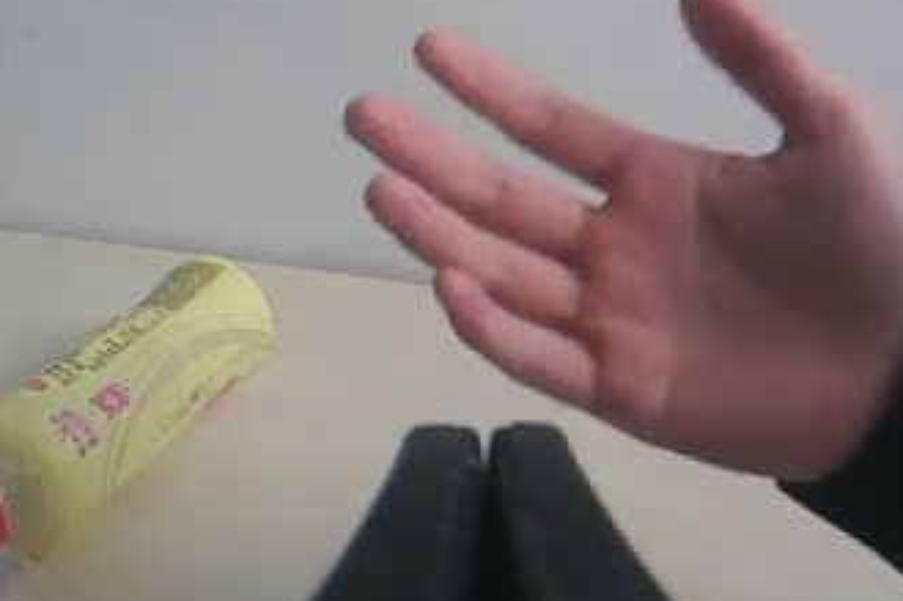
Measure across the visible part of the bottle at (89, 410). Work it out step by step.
Physical size ≈ 5.6 cm
Opposite edges: (52, 369), (138, 465)
Size in pixels = √((138 - 52)² + (465 - 369)²) = 129 px
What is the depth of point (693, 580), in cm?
53.1
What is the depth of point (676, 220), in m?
0.334
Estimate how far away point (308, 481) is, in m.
0.586
